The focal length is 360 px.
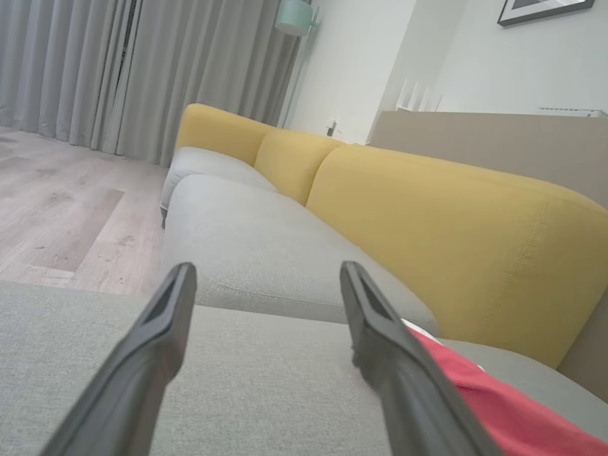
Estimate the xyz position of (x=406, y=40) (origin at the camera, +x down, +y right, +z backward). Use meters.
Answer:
(-0.951, 0.517, -1.926)

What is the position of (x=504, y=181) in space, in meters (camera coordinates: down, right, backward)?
(-0.105, 0.458, -0.881)

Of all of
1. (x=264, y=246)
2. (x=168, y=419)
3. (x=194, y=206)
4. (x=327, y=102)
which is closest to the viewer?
(x=168, y=419)

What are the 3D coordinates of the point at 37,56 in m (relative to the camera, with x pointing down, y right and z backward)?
(-1.463, -2.247, -2.851)

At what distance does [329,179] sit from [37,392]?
1.460 metres

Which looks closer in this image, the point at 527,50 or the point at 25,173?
the point at 527,50

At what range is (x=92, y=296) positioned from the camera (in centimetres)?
37.2

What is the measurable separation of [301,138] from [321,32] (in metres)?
1.516

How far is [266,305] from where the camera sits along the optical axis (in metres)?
0.623

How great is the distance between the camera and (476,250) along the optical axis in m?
0.840

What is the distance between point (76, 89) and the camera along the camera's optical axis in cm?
300.1

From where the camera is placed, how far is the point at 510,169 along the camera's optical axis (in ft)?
3.938

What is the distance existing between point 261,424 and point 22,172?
2270 mm

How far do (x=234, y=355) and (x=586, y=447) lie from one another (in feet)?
0.952

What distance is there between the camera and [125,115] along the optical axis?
10.524ft

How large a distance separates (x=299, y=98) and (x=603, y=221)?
107.51 inches

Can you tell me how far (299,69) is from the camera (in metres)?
3.399

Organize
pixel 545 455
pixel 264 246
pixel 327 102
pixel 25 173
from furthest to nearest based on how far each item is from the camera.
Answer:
pixel 327 102 → pixel 25 173 → pixel 264 246 → pixel 545 455

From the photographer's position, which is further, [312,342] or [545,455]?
[312,342]

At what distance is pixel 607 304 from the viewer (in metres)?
0.868

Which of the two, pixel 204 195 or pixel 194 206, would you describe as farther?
pixel 204 195

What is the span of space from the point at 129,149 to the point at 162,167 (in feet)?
1.226

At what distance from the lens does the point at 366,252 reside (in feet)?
3.936
